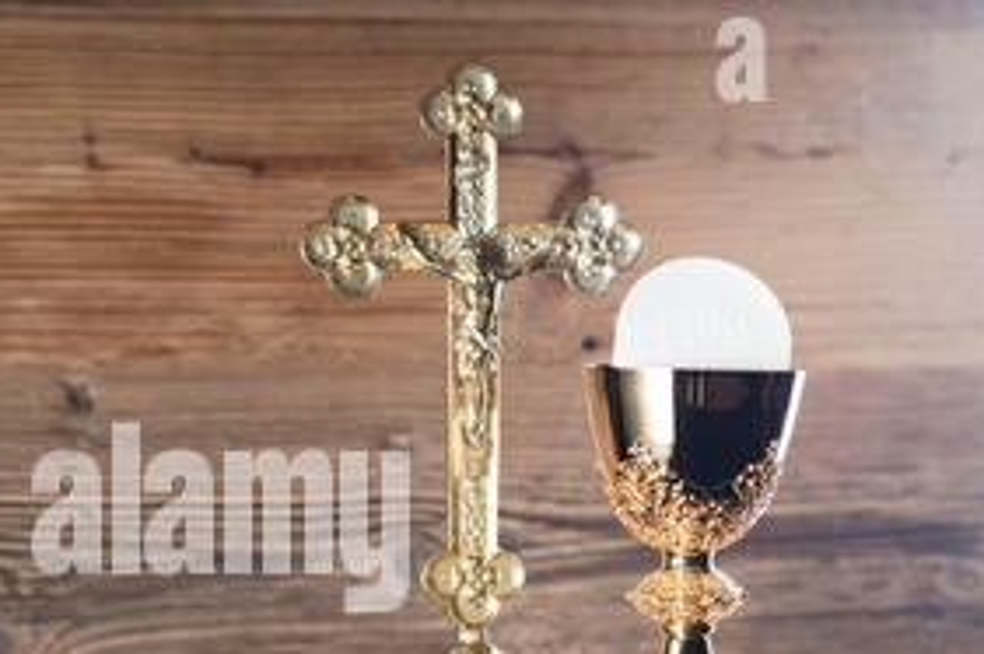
1. What size is the ornate cross arm @ (460,257) along its longest edge?
A: 0.5 ft
B: 1.0 ft
C: 0.3 ft
A
2. Distance of the ornate cross arm @ (460,257) relative to the chalice cup @ (688,515)?
A: 0.1 ft
B: 0.2 ft
C: 0.4 ft
D: 0.7 ft
D
